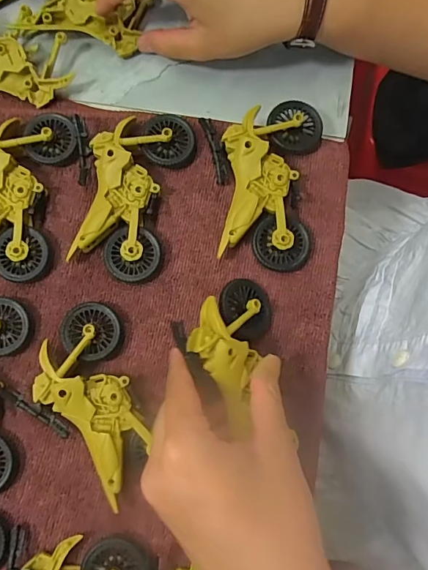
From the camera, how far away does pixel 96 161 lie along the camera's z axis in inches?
11.25

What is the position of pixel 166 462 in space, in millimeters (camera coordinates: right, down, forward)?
(-21, 78, 186)

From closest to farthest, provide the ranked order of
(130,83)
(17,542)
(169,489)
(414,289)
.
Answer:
(169,489), (17,542), (414,289), (130,83)

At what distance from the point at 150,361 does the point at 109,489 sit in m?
0.078

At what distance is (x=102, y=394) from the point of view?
25.5 centimetres

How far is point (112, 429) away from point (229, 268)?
12.6 centimetres

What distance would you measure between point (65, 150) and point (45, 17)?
10.1 centimetres

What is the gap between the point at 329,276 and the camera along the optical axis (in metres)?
0.290

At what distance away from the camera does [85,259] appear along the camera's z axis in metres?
0.283

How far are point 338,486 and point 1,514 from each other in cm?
24.6

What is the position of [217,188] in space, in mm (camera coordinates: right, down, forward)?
(2, -67, 296)

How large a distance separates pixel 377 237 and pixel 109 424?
0.275m

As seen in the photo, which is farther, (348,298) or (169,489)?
(348,298)

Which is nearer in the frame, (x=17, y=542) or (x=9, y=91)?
(x=17, y=542)

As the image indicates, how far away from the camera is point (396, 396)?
25.6cm

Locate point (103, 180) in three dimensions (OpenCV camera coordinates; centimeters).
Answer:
(-7.3, -6.9, 27.8)

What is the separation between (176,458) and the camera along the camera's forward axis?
18.5 centimetres

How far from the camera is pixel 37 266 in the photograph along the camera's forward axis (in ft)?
0.907

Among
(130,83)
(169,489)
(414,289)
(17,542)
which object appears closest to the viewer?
(169,489)

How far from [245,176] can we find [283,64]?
11.0 cm

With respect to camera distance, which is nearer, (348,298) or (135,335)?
(135,335)

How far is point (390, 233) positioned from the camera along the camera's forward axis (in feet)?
1.264

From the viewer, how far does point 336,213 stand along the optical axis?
0.298 m
